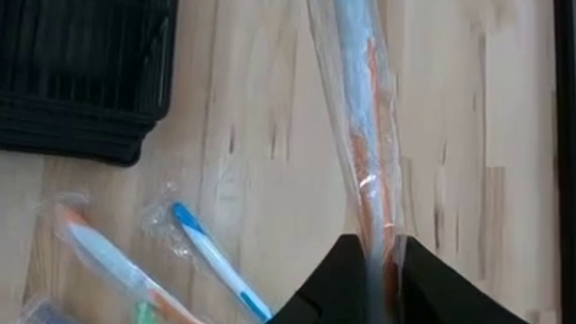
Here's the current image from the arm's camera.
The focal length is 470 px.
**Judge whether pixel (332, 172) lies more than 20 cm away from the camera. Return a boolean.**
true

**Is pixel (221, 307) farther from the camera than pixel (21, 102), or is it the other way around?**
pixel (221, 307)

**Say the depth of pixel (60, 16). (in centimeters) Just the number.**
25.1

